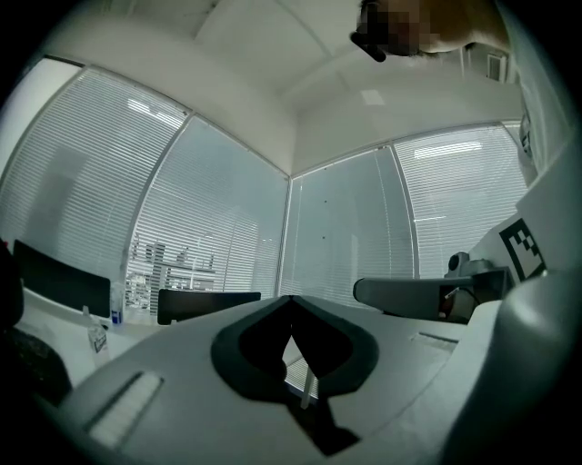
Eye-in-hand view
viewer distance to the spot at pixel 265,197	130.7cm
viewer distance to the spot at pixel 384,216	87.0cm
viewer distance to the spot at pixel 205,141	85.3cm
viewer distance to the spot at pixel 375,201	93.4cm
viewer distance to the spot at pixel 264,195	128.7cm
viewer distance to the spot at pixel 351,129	118.9cm
